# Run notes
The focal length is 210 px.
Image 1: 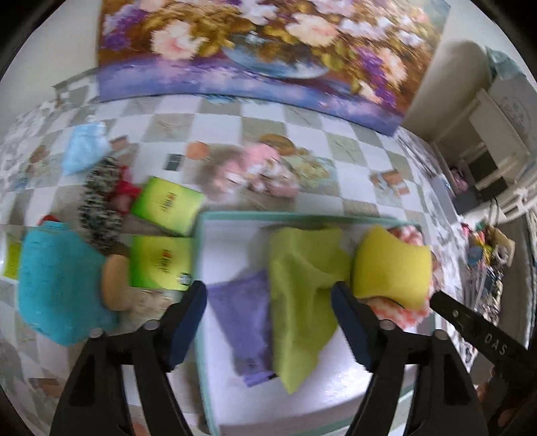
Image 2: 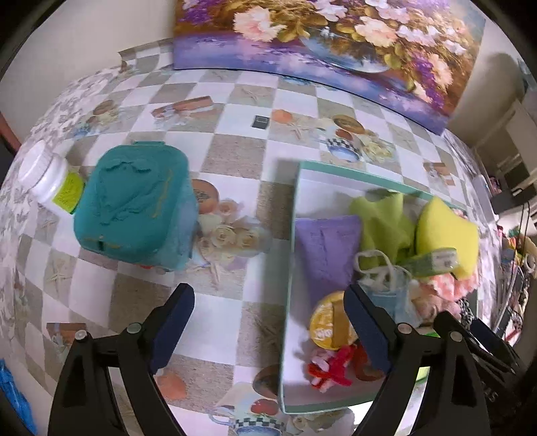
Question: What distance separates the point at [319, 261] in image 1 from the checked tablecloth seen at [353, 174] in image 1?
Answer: 16.2 cm.

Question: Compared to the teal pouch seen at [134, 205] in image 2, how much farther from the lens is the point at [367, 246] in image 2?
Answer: 6.7 cm.

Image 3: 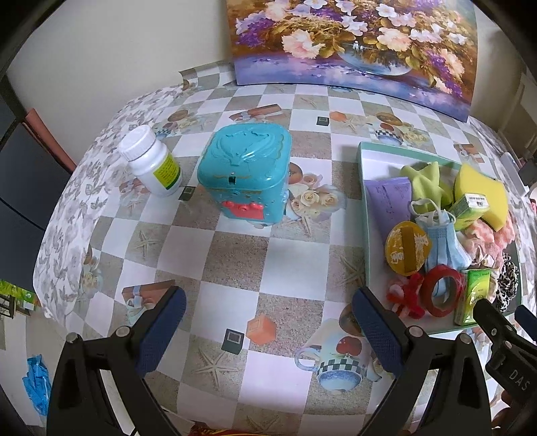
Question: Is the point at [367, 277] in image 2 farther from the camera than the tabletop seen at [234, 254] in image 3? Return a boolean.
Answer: False

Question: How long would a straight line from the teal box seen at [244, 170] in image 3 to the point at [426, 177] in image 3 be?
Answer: 23.1 cm.

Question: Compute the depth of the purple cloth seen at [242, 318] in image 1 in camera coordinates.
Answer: 15.5 cm.

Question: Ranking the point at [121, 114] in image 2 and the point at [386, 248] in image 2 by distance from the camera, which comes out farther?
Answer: The point at [121, 114] in image 2.

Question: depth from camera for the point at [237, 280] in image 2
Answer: 18.1 cm.

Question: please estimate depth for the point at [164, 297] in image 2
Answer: 16.7 cm.

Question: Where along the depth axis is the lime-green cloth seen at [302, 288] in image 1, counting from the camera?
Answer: 16.6 cm.

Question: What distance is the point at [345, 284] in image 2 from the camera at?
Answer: 15.7 cm.

